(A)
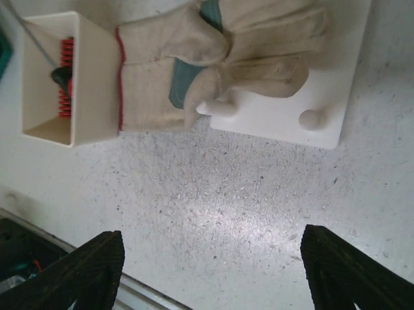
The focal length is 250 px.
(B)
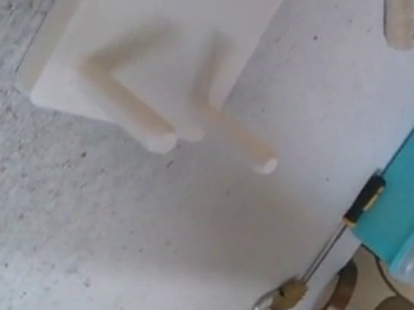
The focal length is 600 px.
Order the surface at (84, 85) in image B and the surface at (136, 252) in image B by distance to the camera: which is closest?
The surface at (84, 85) in image B.
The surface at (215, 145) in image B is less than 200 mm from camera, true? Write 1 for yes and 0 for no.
0
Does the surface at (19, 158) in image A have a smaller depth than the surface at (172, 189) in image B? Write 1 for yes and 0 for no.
0
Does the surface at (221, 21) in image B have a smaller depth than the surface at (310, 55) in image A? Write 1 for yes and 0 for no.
0
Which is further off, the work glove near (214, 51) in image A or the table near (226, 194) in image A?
The table.
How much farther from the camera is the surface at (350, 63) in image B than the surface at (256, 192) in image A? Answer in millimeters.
198 mm.
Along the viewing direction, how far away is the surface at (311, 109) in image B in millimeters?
456 mm.
